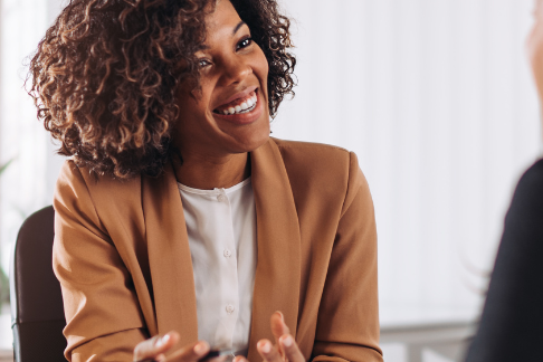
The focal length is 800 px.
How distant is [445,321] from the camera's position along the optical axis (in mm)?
3133

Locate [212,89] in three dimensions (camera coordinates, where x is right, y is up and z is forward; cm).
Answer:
(-11, 17, 145)

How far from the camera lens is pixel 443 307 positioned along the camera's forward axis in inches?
132

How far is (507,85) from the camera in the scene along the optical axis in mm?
3171

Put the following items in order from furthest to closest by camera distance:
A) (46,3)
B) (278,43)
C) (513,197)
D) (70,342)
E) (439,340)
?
(46,3) > (439,340) > (278,43) > (70,342) > (513,197)

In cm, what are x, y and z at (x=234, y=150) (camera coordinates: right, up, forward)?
(-7, 6, 146)

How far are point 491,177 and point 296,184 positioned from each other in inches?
73.3

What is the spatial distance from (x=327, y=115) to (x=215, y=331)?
2281 millimetres

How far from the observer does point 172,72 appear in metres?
1.46

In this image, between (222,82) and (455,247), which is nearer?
(222,82)

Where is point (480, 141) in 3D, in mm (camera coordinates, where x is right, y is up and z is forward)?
(860, 163, 3231)

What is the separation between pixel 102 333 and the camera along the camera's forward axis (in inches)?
51.0

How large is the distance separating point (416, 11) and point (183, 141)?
6.94 ft

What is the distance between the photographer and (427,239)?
132 inches

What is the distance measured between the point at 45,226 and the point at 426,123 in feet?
7.02

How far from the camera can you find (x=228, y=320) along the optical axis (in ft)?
4.71

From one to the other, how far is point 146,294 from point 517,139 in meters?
2.18

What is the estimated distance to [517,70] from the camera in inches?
124

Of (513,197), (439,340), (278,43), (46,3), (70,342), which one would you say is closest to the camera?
(513,197)

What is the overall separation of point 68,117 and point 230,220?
35 centimetres

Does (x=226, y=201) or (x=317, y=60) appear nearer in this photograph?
(x=226, y=201)

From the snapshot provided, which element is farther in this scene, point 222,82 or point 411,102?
point 411,102

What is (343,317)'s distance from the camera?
143cm
